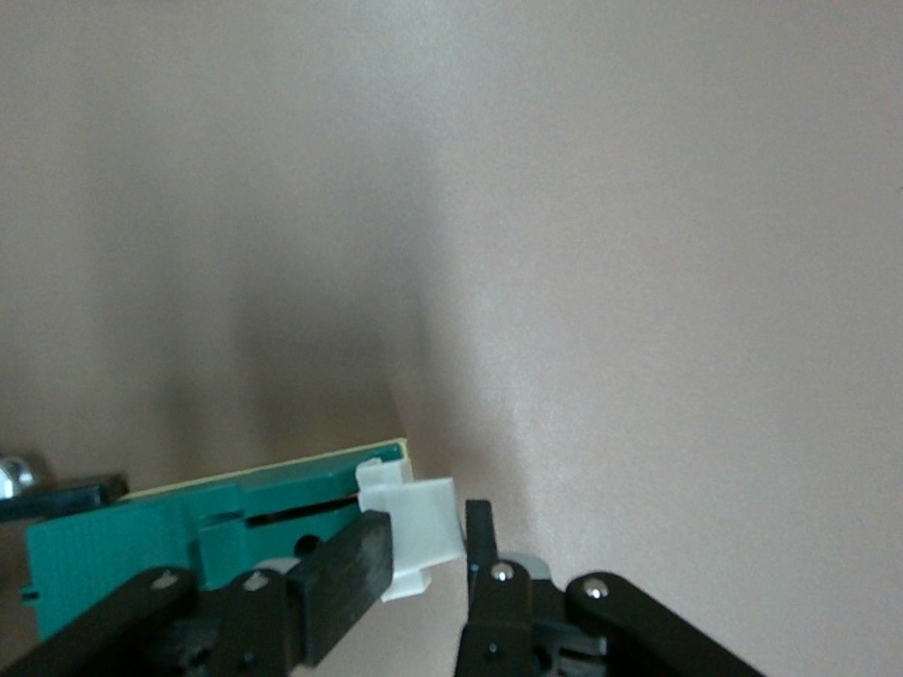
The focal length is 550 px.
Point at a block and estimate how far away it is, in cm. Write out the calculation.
Position in the image: (170, 543)
Edge pixels: (28, 584), (356, 486)
Span in pixels = sqrt((356 - 28)**2 + (584 - 486)**2) = 342 px
Physical span ~ 10.7 cm
Depth = focal length * physical span / span in pixels = 550 * 10.7 / 342 = 17.2 cm
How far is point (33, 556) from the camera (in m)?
0.17
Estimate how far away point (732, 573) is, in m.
0.21
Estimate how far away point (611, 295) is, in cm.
21.5
